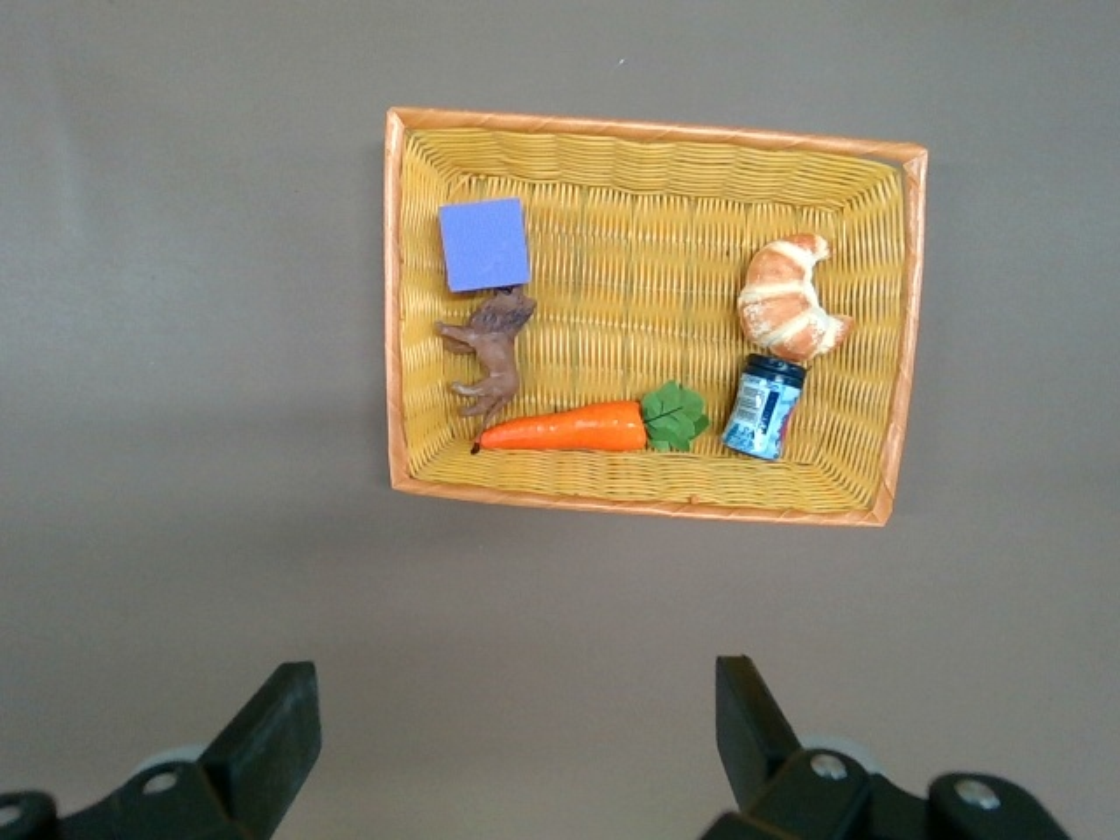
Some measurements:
**Question:** To shift the view from the small can @ [772, 384] toward the purple cube @ [483, 231], should the camera pan right or left?
**Answer:** Left

**Question:** Would someone be mistaken to describe the purple cube @ [483, 231] as smaller than the yellow basket @ [648, 214]?
**Answer:** No

**Question:** If told to leave out the narrower object, which of the yellow basket @ [648, 214] or the small can @ [772, 384] would you keep?
**Answer:** The yellow basket

